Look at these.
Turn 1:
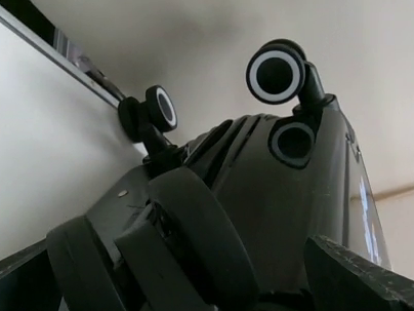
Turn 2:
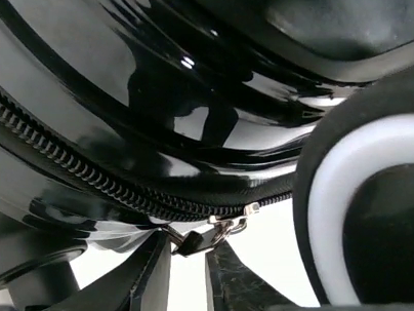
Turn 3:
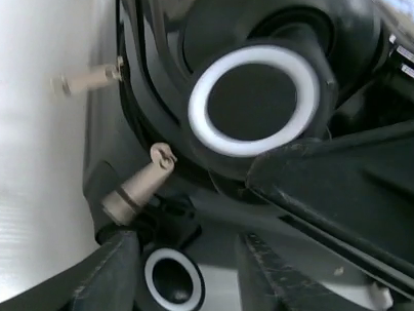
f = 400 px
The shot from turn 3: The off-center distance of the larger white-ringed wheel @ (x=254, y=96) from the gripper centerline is 1.1 in right.
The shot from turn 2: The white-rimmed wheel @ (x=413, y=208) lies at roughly 2.3 in from the camera.
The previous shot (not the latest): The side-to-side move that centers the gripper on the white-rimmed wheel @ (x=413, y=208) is 1.4 in right.
